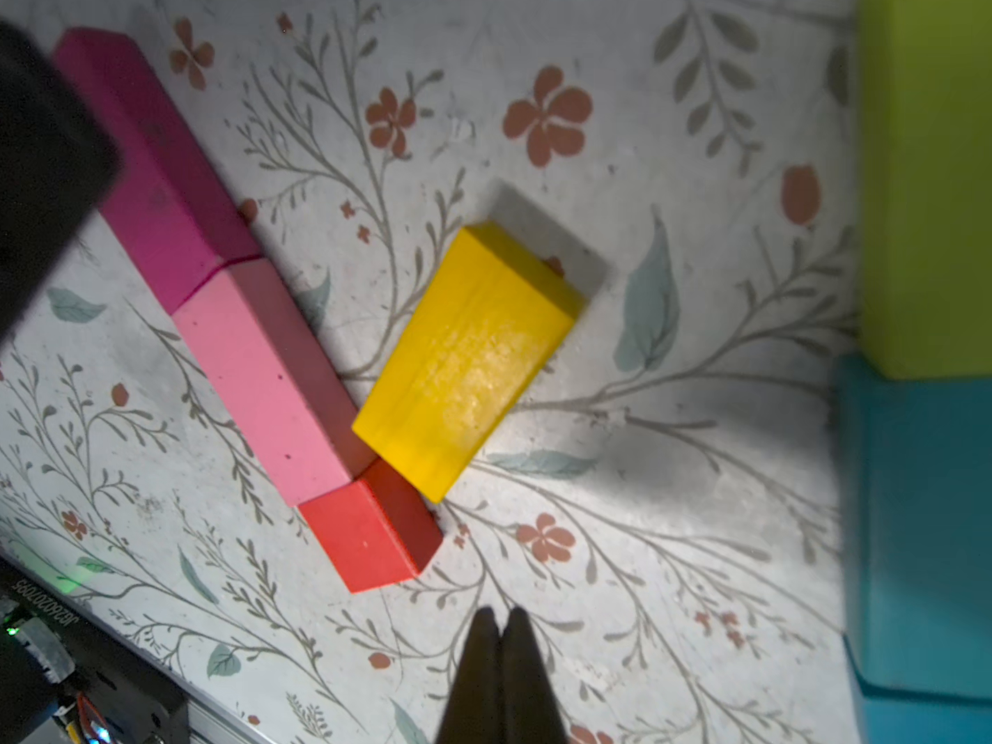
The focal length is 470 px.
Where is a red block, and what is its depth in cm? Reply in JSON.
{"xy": [375, 529], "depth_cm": 12.7}
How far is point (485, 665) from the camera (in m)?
0.077
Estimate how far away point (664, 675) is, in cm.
12.7
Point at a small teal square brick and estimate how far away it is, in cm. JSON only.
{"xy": [965, 457], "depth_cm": 7.4}
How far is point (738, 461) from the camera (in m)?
0.101
